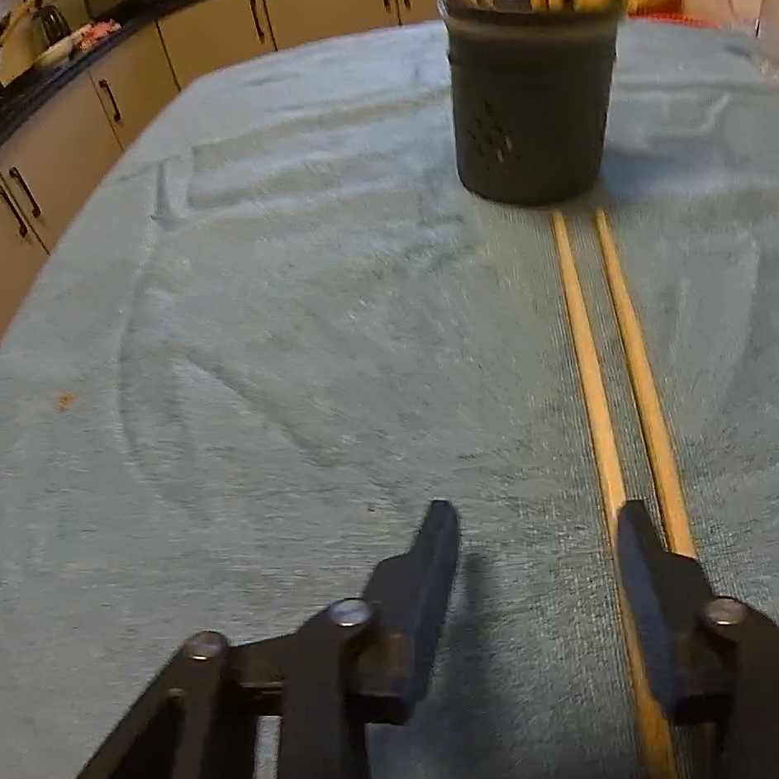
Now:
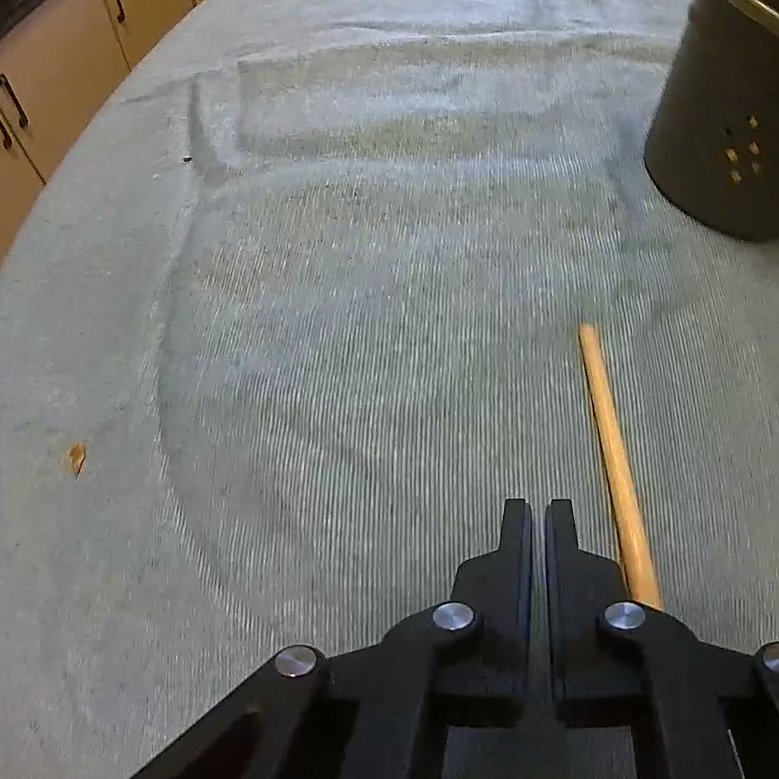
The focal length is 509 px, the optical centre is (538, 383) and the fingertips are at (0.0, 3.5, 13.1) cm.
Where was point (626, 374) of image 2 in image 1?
[404, 301]
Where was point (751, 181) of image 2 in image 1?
[510, 157]
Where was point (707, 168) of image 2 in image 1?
[484, 158]
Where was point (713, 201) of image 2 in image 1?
[497, 182]
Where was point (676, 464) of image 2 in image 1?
[434, 359]
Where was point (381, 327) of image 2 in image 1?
[251, 298]
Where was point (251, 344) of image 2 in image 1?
[179, 319]
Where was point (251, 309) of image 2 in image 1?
[181, 299]
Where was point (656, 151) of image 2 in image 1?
[456, 155]
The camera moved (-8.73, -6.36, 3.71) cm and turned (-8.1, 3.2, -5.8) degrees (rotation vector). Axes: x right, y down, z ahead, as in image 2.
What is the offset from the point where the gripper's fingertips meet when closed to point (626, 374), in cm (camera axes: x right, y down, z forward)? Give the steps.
In image 1: (404, 301)
Lens distortion: small
Corrected for the turn = (404, 301) rotated by (8.1, -3.2, 5.8) degrees = (381, 207)
Parallax in x = 381 - 626 = -245 px
Pixels from centre = 381 - 538 = -157 px
Depth = (focal length × move right - pixels from centre × move ahead) / parallax = (509 × (-8.73) - (-157) × 3.71) / (-245) = (-4443.57 - (-582.47)) / (-245) = -3861.1 / (-245) = 15.8 cm
Right of the camera = (x - centre x) × depth / focal length = (626 - 538) × 15.8 / 509 = 2.7 cm
Down from the camera = (y - centre y) × depth / focal length = (374 - 383) × 15.8 / 509 = -0.3 cm
From the fingertips = (right, down, depth) - fingertips = (2.7, -0.3, 15.8) - (0.0, 3.5, 13.1) = (2.7, -3.8, 2.7) cm
Would closing now pinch that exact spot? no
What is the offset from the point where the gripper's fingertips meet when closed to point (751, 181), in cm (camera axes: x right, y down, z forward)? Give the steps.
In image 1: (510, 157)
Lens distortion: too large to triangulate
Depth by eye ≈ 15.8 cm
Right of the camera ≈ 7.5 cm
Down from the camera ≈ -7.1 cm
From the fingertips = (right, down, depth) - fingertips = (7.5, -7.1, 15.8) - (0.0, 3.5, 13.1) = (7.5, -10.6, 2.7) cm
Would closing now pinch that exact spot? no
